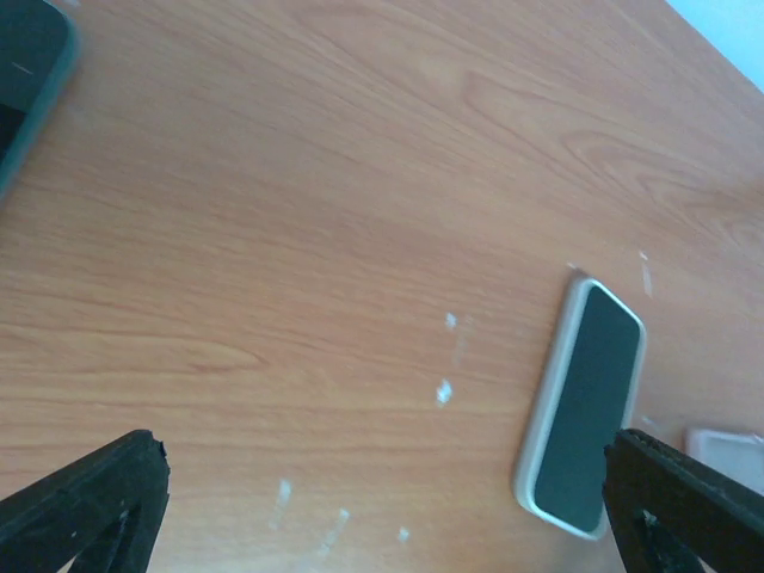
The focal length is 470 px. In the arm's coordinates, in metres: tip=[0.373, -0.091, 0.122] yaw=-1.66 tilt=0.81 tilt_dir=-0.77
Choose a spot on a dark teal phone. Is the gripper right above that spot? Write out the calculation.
Dark teal phone: pixel (38, 36)
Going straight down, the gripper lands at: (230, 412)
Error right in the picture ≈ -0.076 m
Error up in the picture ≈ 0.131 m
Picture right, in the arm's axes = (cos(yaw), sin(yaw)) = (cos(-1.66), sin(-1.66)) = (-0.089, -0.996)
Picture up, in the arm's axes = (-sin(yaw), cos(yaw)) = (0.996, -0.089)
Move = error right × picture right + error up × picture up = -0.076 × (-0.089, -0.996) + 0.131 × (0.996, -0.089) = (0.137, 0.064) m
Goal = tip + move = (0.373, -0.091) + (0.137, 0.064) = (0.510, -0.027) m
Length of the move = √(0.137² + 0.064²) = 0.151 m
Lined up (within 0.02 m)? 0.151 ≥ 0.02, so no
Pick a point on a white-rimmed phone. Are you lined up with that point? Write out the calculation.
White-rimmed phone: pixel (585, 400)
Going straight down, the gripper lands at: (230, 412)
Error right in the picture ≈ 0.213 m
Error up in the picture ≈ -0.002 m
Picture right, in the arm's axes = (cos(yaw), sin(yaw)) = (cos(-1.66), sin(-1.66)) = (-0.089, -0.996)
Picture up, in the arm's axes = (-sin(yaw), cos(yaw)) = (0.996, -0.089)
Move = error right × picture right + error up × picture up = 0.213 × (-0.089, -0.996) + (-0.002) × (0.996, -0.089) = (-0.021, -0.212) m
Goal = tip + move = (0.373, -0.091) + (-0.021, -0.212) = (0.352, -0.303) m
Length of the move = √((-0.021)² + (-0.212)²) = 0.213 m
Lined up (within 0.02 m)? 0.213 ≥ 0.02, so no
